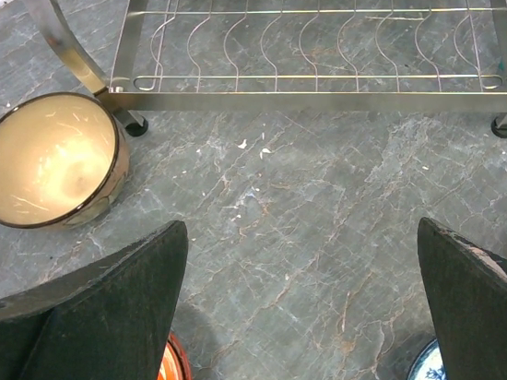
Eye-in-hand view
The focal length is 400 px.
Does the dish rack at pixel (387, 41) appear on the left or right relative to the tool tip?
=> right
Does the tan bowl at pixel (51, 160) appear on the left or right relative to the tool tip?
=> left
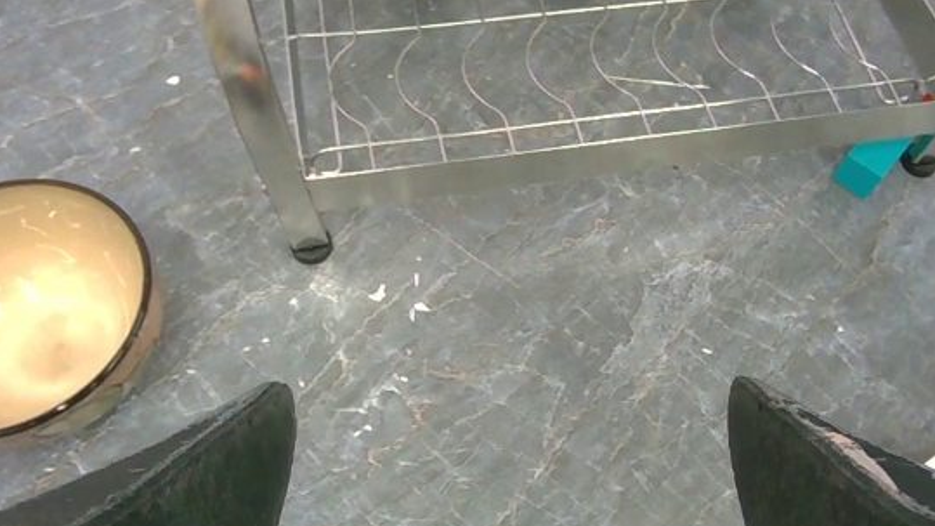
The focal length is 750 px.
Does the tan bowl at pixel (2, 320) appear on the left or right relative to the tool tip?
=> left
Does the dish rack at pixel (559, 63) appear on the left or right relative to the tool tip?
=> right
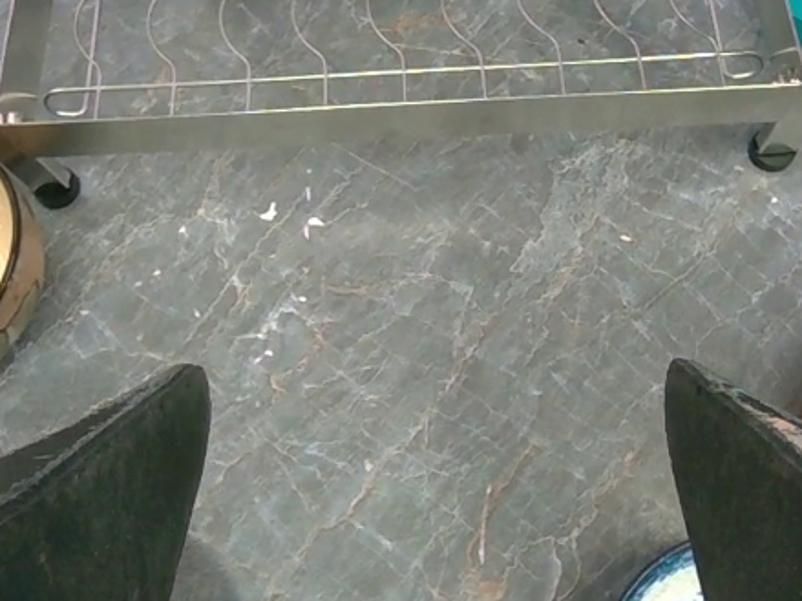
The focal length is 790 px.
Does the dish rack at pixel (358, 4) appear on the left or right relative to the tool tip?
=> left
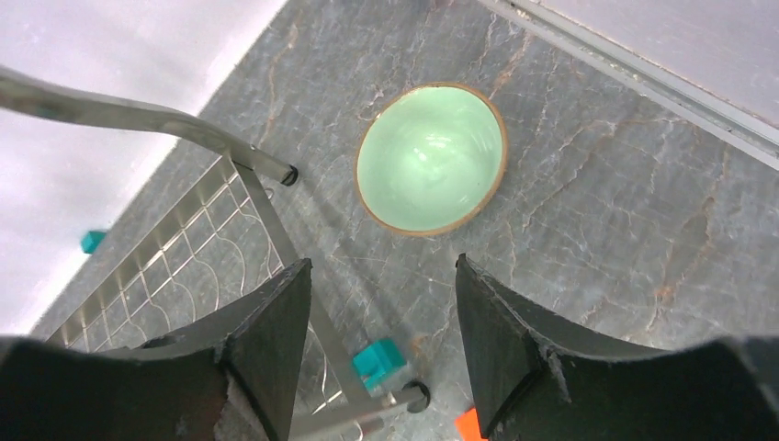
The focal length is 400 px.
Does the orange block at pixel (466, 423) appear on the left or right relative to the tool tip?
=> right
